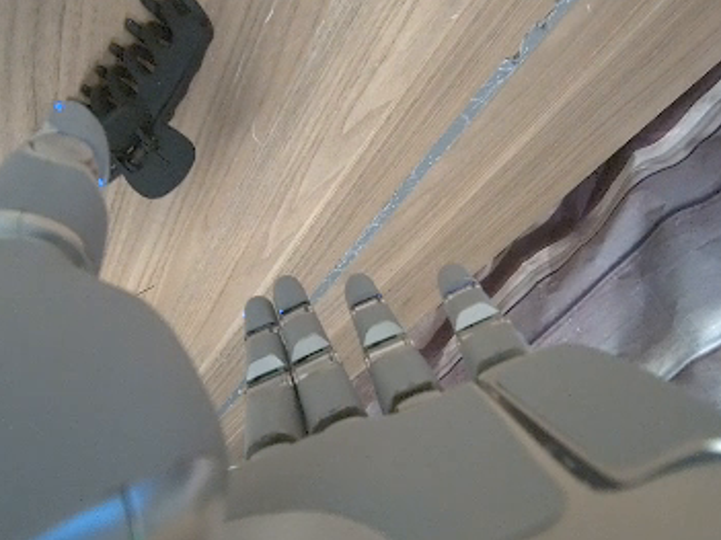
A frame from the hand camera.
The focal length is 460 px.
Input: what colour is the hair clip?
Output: black or very dark grey
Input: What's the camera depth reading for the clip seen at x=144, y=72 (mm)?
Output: 200
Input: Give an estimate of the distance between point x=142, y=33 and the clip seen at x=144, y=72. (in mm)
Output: 18
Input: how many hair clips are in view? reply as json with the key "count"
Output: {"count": 1}
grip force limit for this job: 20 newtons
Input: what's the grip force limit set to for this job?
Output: 20 newtons
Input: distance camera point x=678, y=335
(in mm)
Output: 477
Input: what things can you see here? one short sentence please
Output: a dark claw hair clip, a robot hand, a wood-grain surface with a grey strip across it, and some shiny purplish-grey fabric.
